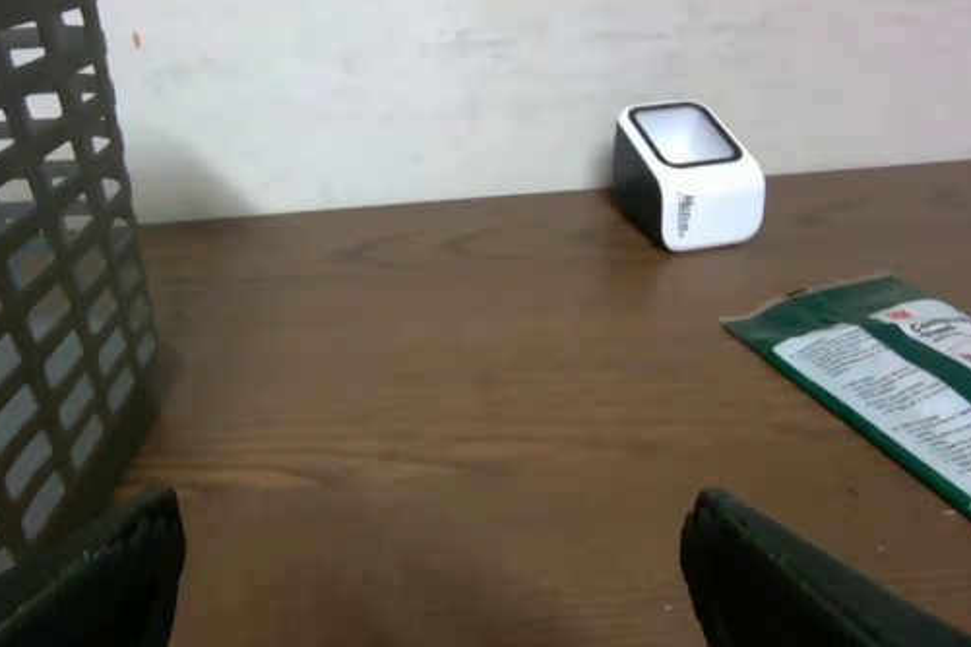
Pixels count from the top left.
how far left or right do the fingers have to go to be in line with the package right by 265 millimeters
how far is the package in front of gripper along the direction its pointing 205 millimeters
